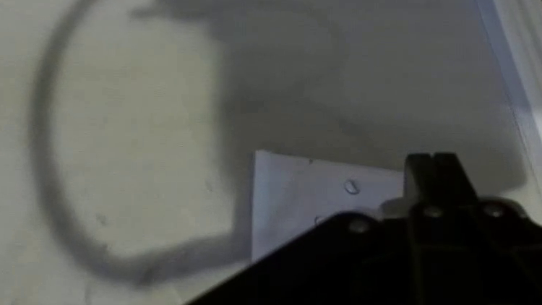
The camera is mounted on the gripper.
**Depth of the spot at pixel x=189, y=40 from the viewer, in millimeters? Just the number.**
243

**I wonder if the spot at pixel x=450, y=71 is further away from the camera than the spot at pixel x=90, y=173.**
Yes

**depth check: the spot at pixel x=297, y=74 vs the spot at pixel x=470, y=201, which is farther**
spot at pixel x=297, y=74

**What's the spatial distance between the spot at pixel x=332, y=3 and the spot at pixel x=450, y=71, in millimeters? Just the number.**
76

